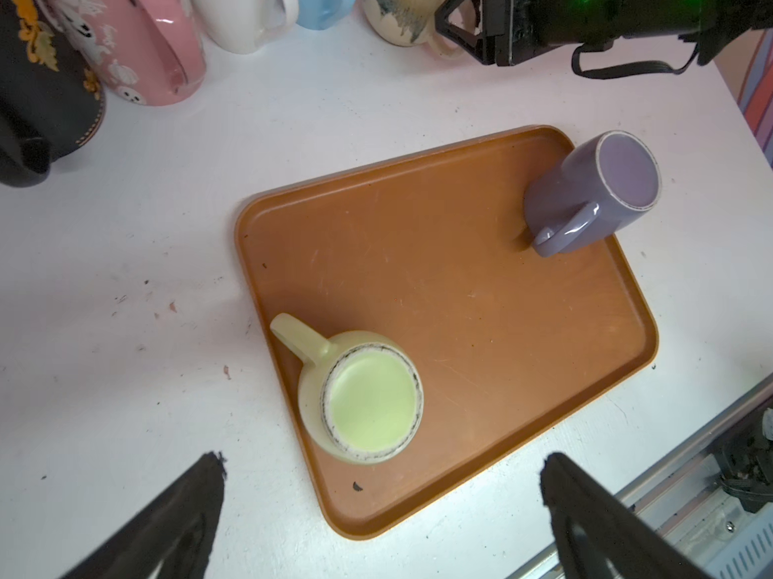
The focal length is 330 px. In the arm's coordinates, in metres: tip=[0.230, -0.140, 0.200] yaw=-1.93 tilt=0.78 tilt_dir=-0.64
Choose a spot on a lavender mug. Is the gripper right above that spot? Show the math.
Lavender mug: at (598, 190)
Going straight down, the gripper lands at: (340, 435)
Error right in the picture ≈ 0.215 m
Error up in the picture ≈ 0.173 m
Picture right, in the arm's axes = (cos(yaw), sin(yaw)) = (cos(-1.93), sin(-1.93)) = (-0.352, -0.936)
Picture up, in the arm's axes = (-sin(yaw), cos(yaw)) = (0.936, -0.352)
Move = error right * picture right + error up * picture up = 0.215 * (-0.352, -0.936) + 0.173 * (0.936, -0.352) = (0.086, -0.262) m
New position = tip + move = (0.230, -0.140) + (0.086, -0.262) = (0.316, -0.402) m
Length of the move = sqrt(0.086^2 + (-0.262)^2) = 0.276 m
Lined up (within 0.02 m)? 0.276 >= 0.02, so no
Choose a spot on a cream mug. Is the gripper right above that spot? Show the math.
Cream mug: at (359, 383)
Going straight down, the gripper lands at: (340, 435)
Error right in the picture ≈ 0.009 m
Error up in the picture ≈ 0.024 m
Picture right, in the arm's axes = (cos(yaw), sin(yaw)) = (cos(-1.93), sin(-1.93)) = (-0.352, -0.936)
Picture up, in the arm's axes = (-sin(yaw), cos(yaw)) = (0.936, -0.352)
Move = error right * picture right + error up * picture up = 0.009 * (-0.352, -0.936) + 0.024 * (0.936, -0.352) = (0.019, -0.017) m
New position = tip + move = (0.230, -0.140) + (0.019, -0.017) = (0.249, -0.157) m
Length of the move = sqrt(0.019^2 + (-0.017)^2) = 0.025 m
Lined up (within 0.02 m)? 0.025 >= 0.02, so no
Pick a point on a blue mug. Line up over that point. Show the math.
Blue mug: at (316, 20)
Going straight down, the gripper lands at: (340, 435)
Error right in the picture ≈ -0.024 m
Error up in the picture ≈ 0.352 m
Picture right, in the arm's axes = (cos(yaw), sin(yaw)) = (cos(-1.93), sin(-1.93)) = (-0.352, -0.936)
Picture up, in the arm's axes = (-sin(yaw), cos(yaw)) = (0.936, -0.352)
Move = error right * picture right + error up * picture up = -0.024 * (-0.352, -0.936) + 0.352 * (0.936, -0.352) = (0.338, -0.101) m
New position = tip + move = (0.230, -0.140) + (0.338, -0.101) = (0.568, -0.241) m
Length of the move = sqrt(0.338^2 + (-0.101)^2) = 0.353 m
Lined up already (within 0.02 m)? 0.353 >= 0.02, so no
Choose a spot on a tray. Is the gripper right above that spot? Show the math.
Tray: at (388, 248)
Going straight down, the gripper lands at: (340, 435)
Error right in the picture ≈ 0.055 m
Error up in the picture ≈ 0.139 m
Picture right, in the arm's axes = (cos(yaw), sin(yaw)) = (cos(-1.93), sin(-1.93)) = (-0.352, -0.936)
Picture up, in the arm's axes = (-sin(yaw), cos(yaw)) = (0.936, -0.352)
Move = error right * picture right + error up * picture up = 0.055 * (-0.352, -0.936) + 0.139 * (0.936, -0.352) = (0.111, -0.100) m
New position = tip + move = (0.230, -0.140) + (0.111, -0.100) = (0.341, -0.240) m
Length of the move = sqrt(0.111^2 + (-0.100)^2) = 0.149 m
Lined up (within 0.02 m)? 0.149 >= 0.02, so no
